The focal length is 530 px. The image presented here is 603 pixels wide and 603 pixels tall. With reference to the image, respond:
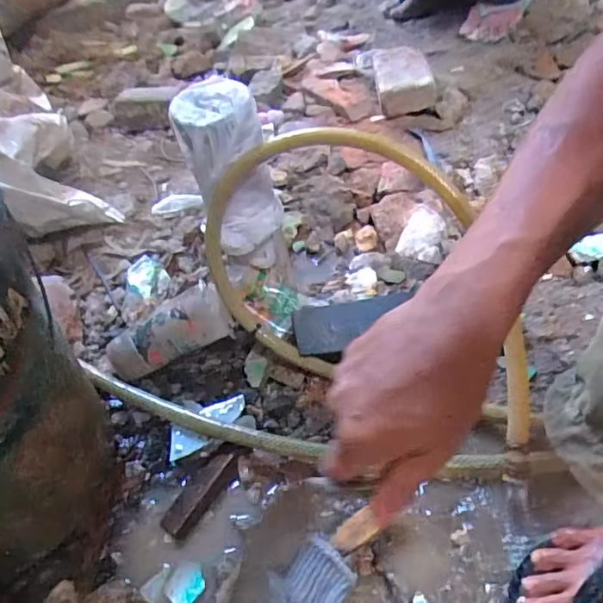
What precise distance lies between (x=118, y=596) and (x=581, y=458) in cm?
47.8

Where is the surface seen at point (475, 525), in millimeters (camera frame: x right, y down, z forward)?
(174, 225, 530)

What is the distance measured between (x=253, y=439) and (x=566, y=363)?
1.317 feet

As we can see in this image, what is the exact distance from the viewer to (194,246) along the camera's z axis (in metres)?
0.88

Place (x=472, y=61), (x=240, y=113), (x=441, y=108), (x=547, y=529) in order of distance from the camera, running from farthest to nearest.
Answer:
(x=472, y=61), (x=441, y=108), (x=240, y=113), (x=547, y=529)

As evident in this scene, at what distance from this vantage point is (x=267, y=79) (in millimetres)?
1252

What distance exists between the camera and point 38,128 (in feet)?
2.88

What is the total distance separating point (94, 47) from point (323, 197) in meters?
1.03

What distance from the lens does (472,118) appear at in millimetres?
1083

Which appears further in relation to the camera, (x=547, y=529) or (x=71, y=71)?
(x=71, y=71)

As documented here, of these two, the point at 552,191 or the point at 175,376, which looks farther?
the point at 175,376

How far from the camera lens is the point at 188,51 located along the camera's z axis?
1491 millimetres

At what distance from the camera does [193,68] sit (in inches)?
56.21

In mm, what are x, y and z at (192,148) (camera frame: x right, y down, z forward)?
(-126, -176, 611)

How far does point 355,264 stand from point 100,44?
121.6cm

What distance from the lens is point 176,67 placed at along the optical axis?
4.672ft

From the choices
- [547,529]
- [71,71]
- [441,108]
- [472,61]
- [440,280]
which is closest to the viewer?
[440,280]

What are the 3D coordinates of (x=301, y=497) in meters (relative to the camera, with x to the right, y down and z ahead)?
(0.000, 0.219, 0.591)

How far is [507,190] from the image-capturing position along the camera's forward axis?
13.21 inches

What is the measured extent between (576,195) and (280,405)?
1.494 ft

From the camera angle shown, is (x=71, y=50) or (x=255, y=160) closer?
(x=255, y=160)

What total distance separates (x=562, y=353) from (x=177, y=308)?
501mm

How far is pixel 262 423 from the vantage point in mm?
661
